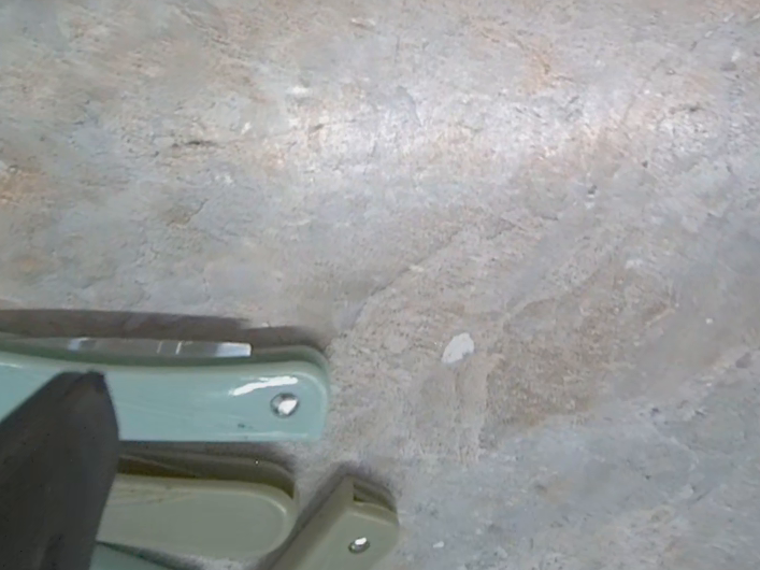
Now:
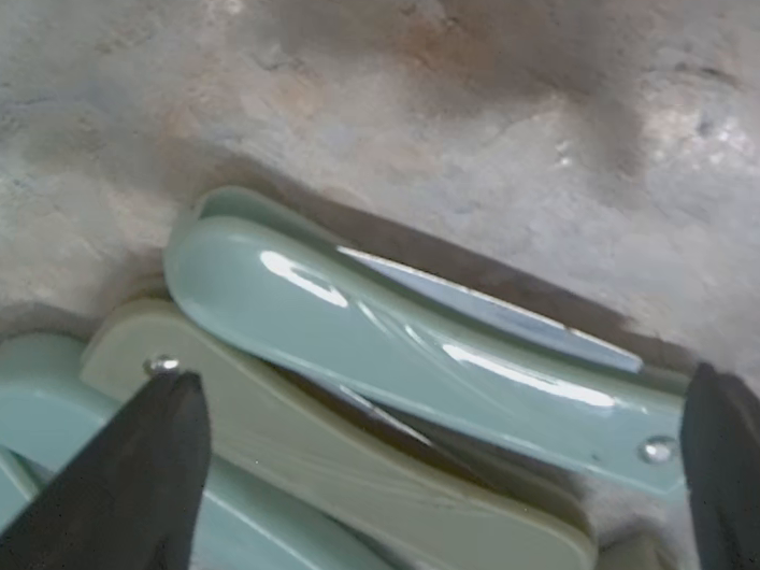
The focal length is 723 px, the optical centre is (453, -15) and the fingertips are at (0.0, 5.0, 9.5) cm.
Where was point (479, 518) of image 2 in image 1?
[188, 502]
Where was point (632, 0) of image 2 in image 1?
[119, 117]
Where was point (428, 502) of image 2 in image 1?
[142, 502]
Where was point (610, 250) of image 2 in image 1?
[200, 277]
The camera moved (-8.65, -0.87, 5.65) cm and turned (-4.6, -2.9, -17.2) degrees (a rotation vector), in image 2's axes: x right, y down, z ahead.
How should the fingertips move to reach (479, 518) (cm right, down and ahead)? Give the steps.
Match in image 1: (188, 502)
Lens distortion: small
Corrected for the turn = (188, 502) rotated by (4.6, 2.9, 17.2) degrees = (117, 323)
Shift in x = 117 - 479 = -362 px
Pixels from centre = 117 - 453 = -336 px
Depth = (focal length · move right - pixels from centre · move ahead) / shift = (723 · (-8.65) - (-336) · 5.65) / (-362) = (-6253.95 - (-1898.4)) / (-362) = -4355.55 / (-362) = 12.0 cm
Right of the camera ≈ 0.5 cm
Down from the camera ≈ 8.3 cm
Offset = (right, down, depth) - fingertips = (0.5, 8.3, 12.0) - (0.0, 5.0, 9.5) = (0.5, 3.3, 2.5) cm
Between the fingers? no
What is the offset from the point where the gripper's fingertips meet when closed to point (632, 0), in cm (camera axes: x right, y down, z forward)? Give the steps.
Match in image 1: (119, 117)
Lens distortion: small
Corrected for the turn = (119, 117) rotated by (4.6, 2.9, 17.2) degrees = (149, -40)
Shift in x = 149 - 632 = -483 px
Pixels from centre = 149 - 453 = -304 px
Depth = (focal length · move right - pixels from centre · move ahead) / shift = (723 · (-8.65) - (-304) · 5.65) / (-483) = (-6253.95 - (-1717.6)) / (-483) = -4536.35 / (-483) = 9.4 cm
Right of the camera = (x - centre x) · depth / focal length = (632 - 453) · 9.4 / 723 = 2.3 cm
Down from the camera = (y - centre y) · depth / focal length = (0 - (-15)) · 9.4 / 723 = 0.2 cm
Offset = (right, down, depth) - fingertips = (2.3, 0.2, 9.4) - (0.0, 5.0, 9.5) = (2.3, -4.8, -0.1) cm
Between the fingers? no
